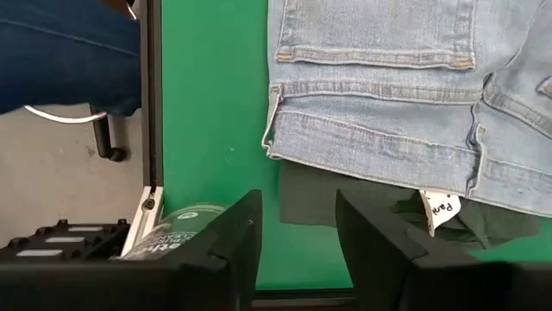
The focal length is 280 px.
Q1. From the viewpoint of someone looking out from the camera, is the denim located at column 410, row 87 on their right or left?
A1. right

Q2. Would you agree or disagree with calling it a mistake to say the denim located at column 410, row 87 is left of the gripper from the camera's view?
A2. agree

